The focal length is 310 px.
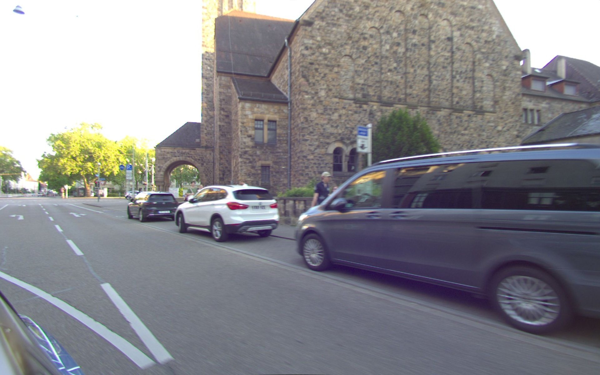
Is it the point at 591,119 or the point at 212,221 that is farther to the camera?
the point at 591,119

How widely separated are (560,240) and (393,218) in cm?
180

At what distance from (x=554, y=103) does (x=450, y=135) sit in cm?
1346

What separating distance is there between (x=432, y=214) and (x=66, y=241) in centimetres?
999

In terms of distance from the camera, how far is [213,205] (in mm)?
9007

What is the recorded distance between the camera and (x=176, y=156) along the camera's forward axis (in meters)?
39.2

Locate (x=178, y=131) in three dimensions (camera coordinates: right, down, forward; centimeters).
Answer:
(-1551, -718, 4153)

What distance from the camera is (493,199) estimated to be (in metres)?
3.42

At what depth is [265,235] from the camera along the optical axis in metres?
9.73

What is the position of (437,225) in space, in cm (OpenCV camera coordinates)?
(176, 47, 386)

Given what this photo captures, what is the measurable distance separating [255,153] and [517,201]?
1665 cm

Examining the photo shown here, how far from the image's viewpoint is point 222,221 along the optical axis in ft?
28.4

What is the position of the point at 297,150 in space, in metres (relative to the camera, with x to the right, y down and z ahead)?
(0.14, -1.99, 17.93)

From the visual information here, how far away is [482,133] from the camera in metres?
20.9

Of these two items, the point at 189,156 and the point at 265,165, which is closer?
the point at 265,165

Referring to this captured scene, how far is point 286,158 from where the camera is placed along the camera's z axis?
64.1 feet

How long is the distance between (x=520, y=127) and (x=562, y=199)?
23.5 metres

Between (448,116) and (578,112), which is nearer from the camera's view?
(448,116)

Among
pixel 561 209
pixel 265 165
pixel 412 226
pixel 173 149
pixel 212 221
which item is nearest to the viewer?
pixel 561 209

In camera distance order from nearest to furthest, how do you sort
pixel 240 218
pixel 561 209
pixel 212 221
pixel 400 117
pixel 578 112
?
1. pixel 561 209
2. pixel 240 218
3. pixel 212 221
4. pixel 400 117
5. pixel 578 112

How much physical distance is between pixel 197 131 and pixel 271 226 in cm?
3668

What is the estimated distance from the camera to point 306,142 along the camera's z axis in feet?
57.4

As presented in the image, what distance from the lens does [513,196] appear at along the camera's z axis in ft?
10.5
